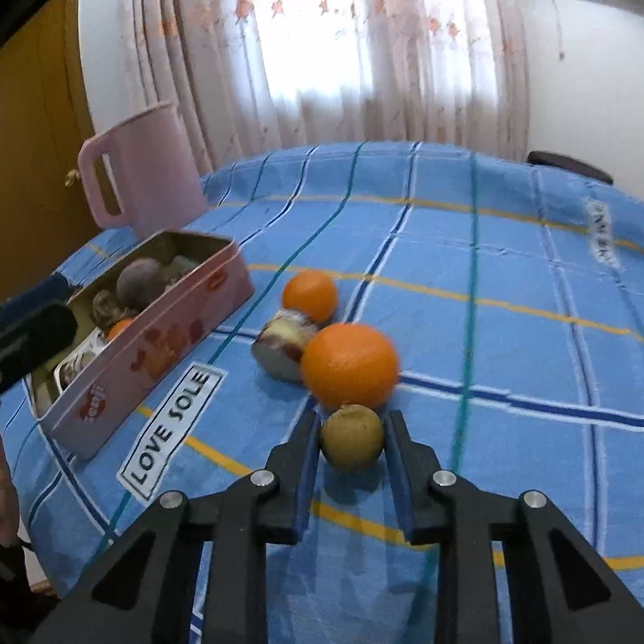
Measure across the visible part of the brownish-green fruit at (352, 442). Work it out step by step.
Actual span ≈ 2.6 cm
Edge pixels: (352, 404), (352, 471)
Apparent span = 471 - 404 = 67 px
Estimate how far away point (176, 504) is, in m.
0.061
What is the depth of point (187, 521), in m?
0.060
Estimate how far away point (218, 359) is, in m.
0.187
